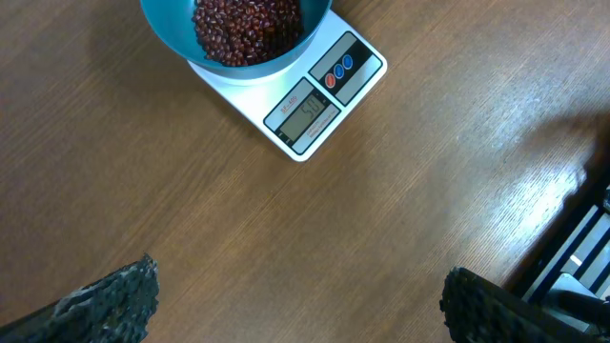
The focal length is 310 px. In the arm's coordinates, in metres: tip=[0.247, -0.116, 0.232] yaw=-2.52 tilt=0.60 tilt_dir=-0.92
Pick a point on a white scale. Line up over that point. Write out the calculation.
White scale: at (295, 103)
Going straight down, the gripper lands at: (307, 235)
Error right in the image ≈ -0.014 m
Error up in the image ≈ 0.140 m
Image right, in the arm's axes = (cos(yaw), sin(yaw)) = (cos(-2.52), sin(-2.52)) = (-0.813, -0.582)
Image up, in the arm's axes = (-sin(yaw), cos(yaw)) = (0.582, -0.813)
Move = error right × image right + error up × image up = -0.014 × (-0.813, -0.582) + 0.140 × (0.582, -0.813) = (0.093, -0.106) m
New position = tip + move = (0.247, -0.116) + (0.093, -0.106) = (0.340, -0.222) m
Length of the move = √(0.093² + (-0.106)²) = 0.141 m
Already lined up (within 0.02 m)? 0.141 ≥ 0.02, so no
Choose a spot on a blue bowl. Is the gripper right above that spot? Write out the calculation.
Blue bowl: at (168, 13)
Going straight down, the gripper lands at: (307, 235)
Error right in the image ≈ -0.132 m
Error up in the image ≈ 0.205 m
Image right, in the arm's axes = (cos(yaw), sin(yaw)) = (cos(-2.52), sin(-2.52)) = (-0.813, -0.582)
Image up, in the arm's axes = (-sin(yaw), cos(yaw)) = (0.582, -0.813)
Move = error right × image right + error up × image up = -0.132 × (-0.813, -0.582) + 0.205 × (0.582, -0.813) = (0.227, -0.090) m
New position = tip + move = (0.247, -0.116) + (0.227, -0.090) = (0.474, -0.206) m
Length of the move = √(0.227² + (-0.090)²) = 0.244 m
Lined up (within 0.02 m)? 0.244 ≥ 0.02, so no
